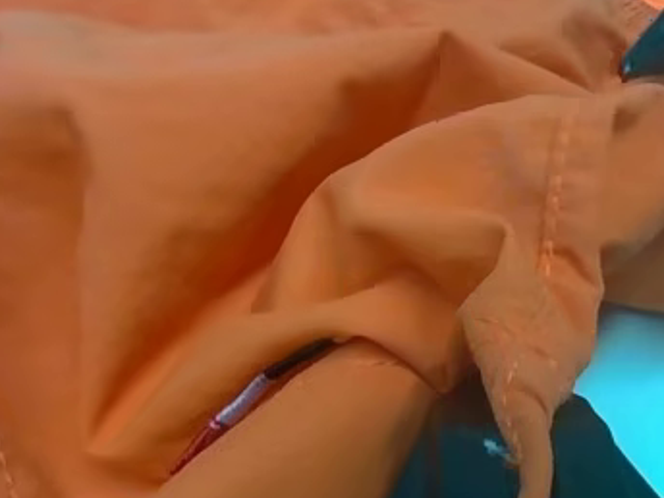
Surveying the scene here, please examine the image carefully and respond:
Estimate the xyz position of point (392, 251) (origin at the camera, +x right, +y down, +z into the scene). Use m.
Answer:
(0.008, 0.001, 0.098)

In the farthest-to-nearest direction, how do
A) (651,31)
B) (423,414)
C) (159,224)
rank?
(651,31), (159,224), (423,414)

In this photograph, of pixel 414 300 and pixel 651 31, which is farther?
pixel 651 31

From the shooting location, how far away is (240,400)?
3.90 inches

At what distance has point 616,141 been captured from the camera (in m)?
0.103

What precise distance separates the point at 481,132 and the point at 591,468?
0.164ft

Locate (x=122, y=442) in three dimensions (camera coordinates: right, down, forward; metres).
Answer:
(-0.028, 0.026, 0.105)

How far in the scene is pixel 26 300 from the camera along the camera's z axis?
12.0 centimetres

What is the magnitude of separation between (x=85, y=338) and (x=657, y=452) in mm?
109

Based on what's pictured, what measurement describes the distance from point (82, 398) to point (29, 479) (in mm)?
13

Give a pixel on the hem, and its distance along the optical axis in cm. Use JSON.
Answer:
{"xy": [522, 358], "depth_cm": 7.7}

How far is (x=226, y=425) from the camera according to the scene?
0.322ft

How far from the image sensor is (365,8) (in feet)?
0.690

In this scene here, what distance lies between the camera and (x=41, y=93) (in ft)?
0.404

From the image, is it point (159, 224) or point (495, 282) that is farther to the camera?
point (159, 224)

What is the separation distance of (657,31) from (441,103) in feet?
0.257

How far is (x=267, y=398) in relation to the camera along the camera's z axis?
9.9 cm

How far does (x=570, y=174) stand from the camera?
9.5 cm
